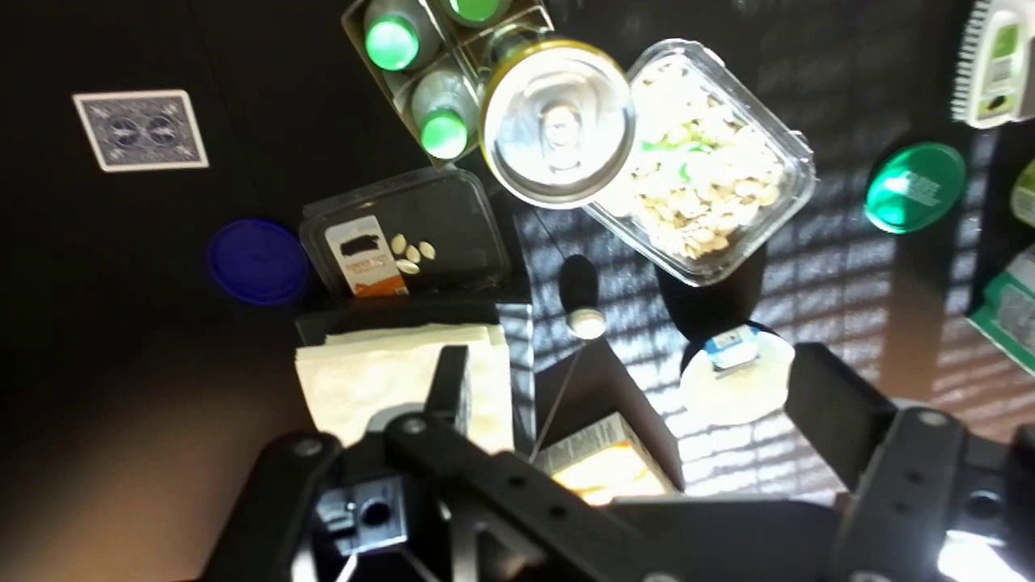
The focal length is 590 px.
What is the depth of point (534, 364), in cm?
63.2
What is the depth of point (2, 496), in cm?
70.9
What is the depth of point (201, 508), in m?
0.729
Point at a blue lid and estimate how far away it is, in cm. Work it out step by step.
Pixel: (256, 255)
Edge pixels: (209, 262), (307, 262)
Size in pixels = 307 - 209 = 98 px
Real size ≈ 9.1 cm
Distance from the camera = focal length * real size / size in pixels = 590 * 9.1 / 98 = 54.8 cm
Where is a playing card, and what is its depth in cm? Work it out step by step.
Pixel: (138, 122)
Edge pixels: (87, 133), (197, 128)
Size in pixels = sqrt((197 - 87)^2 + (133 - 128)^2) = 110 px
Real size ≈ 9.2 cm
Distance from the camera = focal length * real size / size in pixels = 590 * 9.2 / 110 = 49.3 cm
